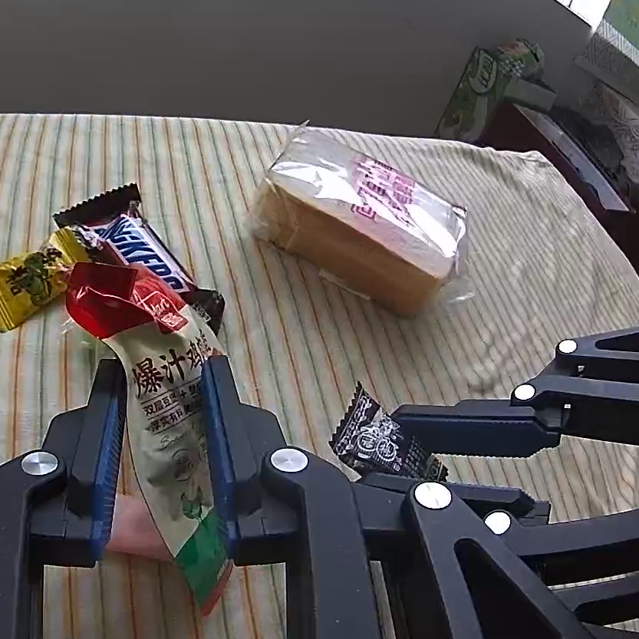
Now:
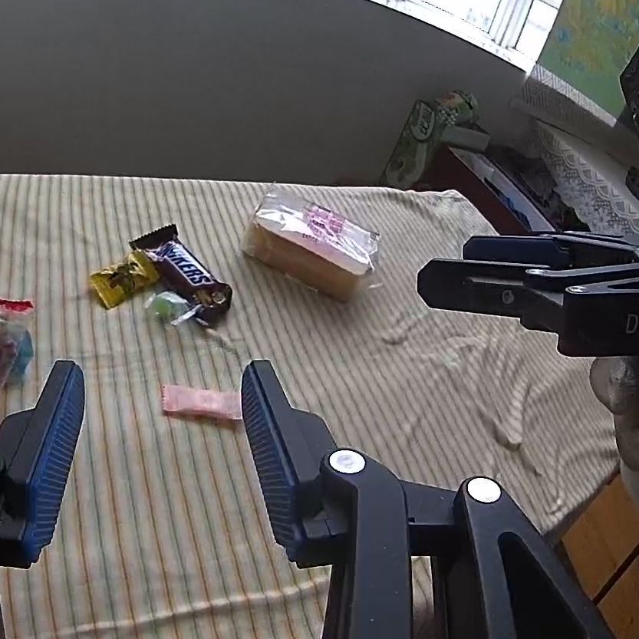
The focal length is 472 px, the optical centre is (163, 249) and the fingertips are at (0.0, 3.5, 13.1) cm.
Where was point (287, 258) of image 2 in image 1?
[323, 245]
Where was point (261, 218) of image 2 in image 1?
[282, 176]
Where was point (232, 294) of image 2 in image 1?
[225, 306]
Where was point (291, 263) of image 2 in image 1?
[329, 252]
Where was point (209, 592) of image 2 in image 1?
out of view
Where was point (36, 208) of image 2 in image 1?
out of view
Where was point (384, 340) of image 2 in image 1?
[469, 384]
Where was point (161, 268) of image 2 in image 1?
[100, 261]
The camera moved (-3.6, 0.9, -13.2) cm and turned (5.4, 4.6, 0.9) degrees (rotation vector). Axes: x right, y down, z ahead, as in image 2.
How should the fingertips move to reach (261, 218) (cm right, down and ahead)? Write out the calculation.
Same point in image 1: (282, 176)
Lens distortion: small
Without the rotation = (282, 176) rotated by (-5.4, -4.6, -0.9) degrees = (241, 220)
Shift in x = 241 − 261 = -20 px
Pixels from centre = 241 − 163 = 78 px
Depth = (focal length × move right − pixels from centre × move ahead) ÷ shift = (472 × (-3.6) − 78 × (-13.2)) ÷ (-20) = (-1699.2 − (-1029.6)) ÷ (-20) = -669.6 ÷ (-20) = 33.5 cm
Right of the camera ≈ 7.1 cm
Down from the camera ≈ -2.3 cm
Offset = (right, down, depth) − fingertips = (7.1, -2.3, 33.5) − (0.0, 3.5, 13.1) = (7.1, -5.8, 20.4) cm
Between the fingers? no
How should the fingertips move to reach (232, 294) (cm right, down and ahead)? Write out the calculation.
Same point in image 1: (225, 306)
Lens distortion: small
Without the rotation = (225, 306) rotated by (-5.4, -4.6, -0.9) degrees = (189, 351)
Shift in y = 351 − 294 = 57 px
Pixels from centre = 351 − 249 = 102 px
Depth = (focal length × move down − pixels from centre × move ahead) ÷ shift = (472 × 0.9 − 102 × (-13.2)) ÷ 57 = (424.8 − (-1346.4)) ÷ 57 = 1771.2 ÷ 57 = 31.1 cm
Right of the camera = (x − centre x) × depth ÷ focal length = (232 − 163) × 31.1 ÷ 472 = 4.5 cm
Down from the camera = (y − centre y) × depth ÷ focal length = (294 − 249) × 31.1 ÷ 472 = 3.0 cm
Offset = (right, down, depth) − fingertips = (4.5, 3.0, 31.1) − (0.0, 3.5, 13.1) = (4.5, -0.5, 18.0) cm
Between the fingers? no
